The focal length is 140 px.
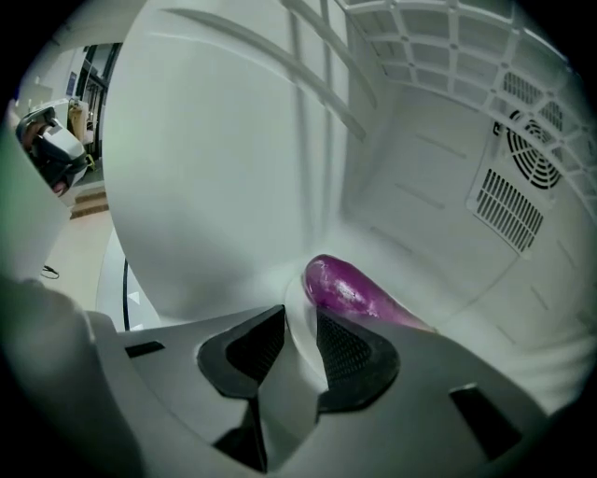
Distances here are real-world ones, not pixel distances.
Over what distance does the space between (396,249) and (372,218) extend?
49 mm

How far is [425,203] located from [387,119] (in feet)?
0.352

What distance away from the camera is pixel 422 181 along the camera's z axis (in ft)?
0.390

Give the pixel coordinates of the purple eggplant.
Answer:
(351, 289)

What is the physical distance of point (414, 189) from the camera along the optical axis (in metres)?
0.127

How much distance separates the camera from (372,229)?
17.0 cm

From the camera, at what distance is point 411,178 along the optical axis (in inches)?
4.96

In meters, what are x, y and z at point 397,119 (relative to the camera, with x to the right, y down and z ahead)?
(0.113, -0.136, 0.115)

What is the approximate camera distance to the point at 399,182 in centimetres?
13.6

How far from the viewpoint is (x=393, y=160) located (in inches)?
5.28

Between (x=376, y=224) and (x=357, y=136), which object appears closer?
(x=357, y=136)

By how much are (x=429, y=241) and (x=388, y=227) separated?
0.051 metres

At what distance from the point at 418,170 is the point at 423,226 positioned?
6.2cm

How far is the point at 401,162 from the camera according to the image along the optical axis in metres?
0.129

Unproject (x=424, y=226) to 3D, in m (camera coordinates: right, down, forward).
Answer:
(0.139, -0.012, 0.127)

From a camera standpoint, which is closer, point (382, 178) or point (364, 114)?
point (364, 114)

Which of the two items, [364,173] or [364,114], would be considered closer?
[364,114]

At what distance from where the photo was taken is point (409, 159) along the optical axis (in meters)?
0.122
